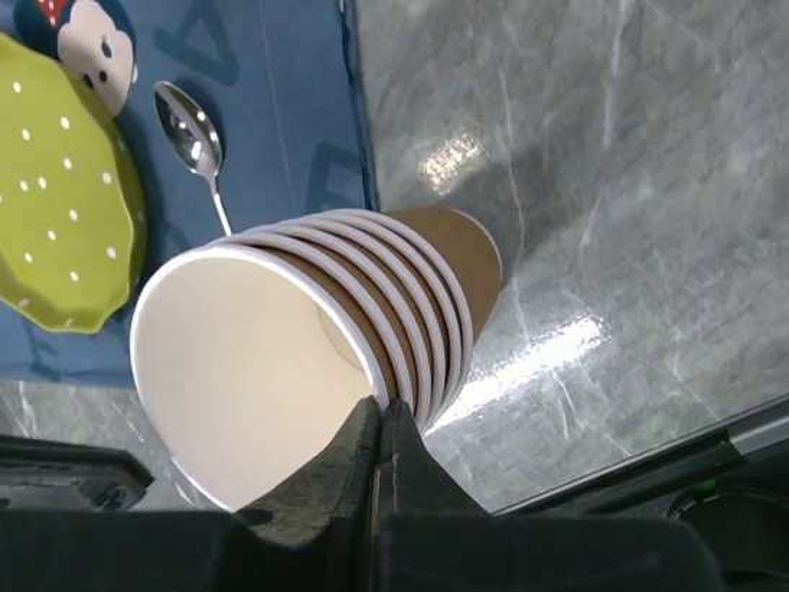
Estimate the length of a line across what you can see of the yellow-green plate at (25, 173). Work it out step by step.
Actual size ≈ 19.1 cm
Edges: (28, 48), (48, 329)
Size in the image = √((48 - 28)² + (329 - 48)²) = 282 px
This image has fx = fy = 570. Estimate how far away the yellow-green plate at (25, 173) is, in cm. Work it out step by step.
Distance from the camera = focal length × actual size / size in the image = 570 × 19.1 / 282 = 38.6 cm
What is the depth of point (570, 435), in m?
0.306
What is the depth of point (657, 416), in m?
0.283
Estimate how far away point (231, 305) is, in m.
0.188
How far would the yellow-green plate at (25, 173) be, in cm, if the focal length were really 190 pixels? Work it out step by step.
Distance from the camera = focal length × actual size / size in the image = 190 × 19.1 / 282 = 12.9 cm
